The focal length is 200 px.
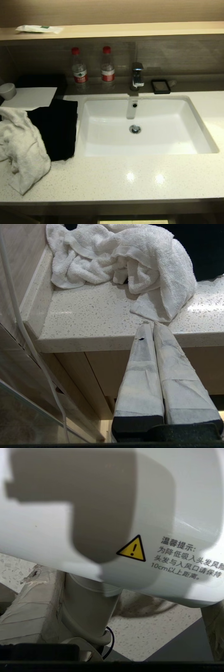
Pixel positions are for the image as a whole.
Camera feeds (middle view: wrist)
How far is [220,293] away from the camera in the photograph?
329mm

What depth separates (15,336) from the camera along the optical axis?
0.276 metres

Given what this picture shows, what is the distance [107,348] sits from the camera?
32.0 cm

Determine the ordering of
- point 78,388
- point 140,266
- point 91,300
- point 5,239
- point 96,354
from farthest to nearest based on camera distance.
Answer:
1. point 78,388
2. point 96,354
3. point 91,300
4. point 140,266
5. point 5,239

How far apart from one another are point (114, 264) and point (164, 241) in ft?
0.329

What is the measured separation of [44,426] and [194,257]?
0.430 meters

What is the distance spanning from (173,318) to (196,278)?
0.337 feet

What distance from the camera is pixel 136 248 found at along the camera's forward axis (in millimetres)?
299

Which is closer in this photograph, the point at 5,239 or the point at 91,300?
the point at 5,239

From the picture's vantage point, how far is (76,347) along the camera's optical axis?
0.320 m

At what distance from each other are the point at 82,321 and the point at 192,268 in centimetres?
20.8

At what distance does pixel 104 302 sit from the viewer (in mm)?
339

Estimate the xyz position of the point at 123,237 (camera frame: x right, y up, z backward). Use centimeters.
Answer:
(1.8, 15.6, -32.3)

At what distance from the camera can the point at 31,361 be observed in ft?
1.053

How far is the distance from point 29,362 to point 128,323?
164mm

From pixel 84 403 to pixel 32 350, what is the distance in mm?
338

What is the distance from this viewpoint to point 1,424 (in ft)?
0.992

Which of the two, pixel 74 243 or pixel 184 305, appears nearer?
pixel 184 305

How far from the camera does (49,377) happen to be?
348mm

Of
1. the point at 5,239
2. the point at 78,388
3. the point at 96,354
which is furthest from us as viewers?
the point at 78,388

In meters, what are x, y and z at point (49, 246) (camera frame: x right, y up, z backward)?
(-0.113, 0.160, -0.380)

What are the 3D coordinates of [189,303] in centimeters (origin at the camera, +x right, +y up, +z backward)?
(12.6, 5.2, -32.0)

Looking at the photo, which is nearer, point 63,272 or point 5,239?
point 5,239
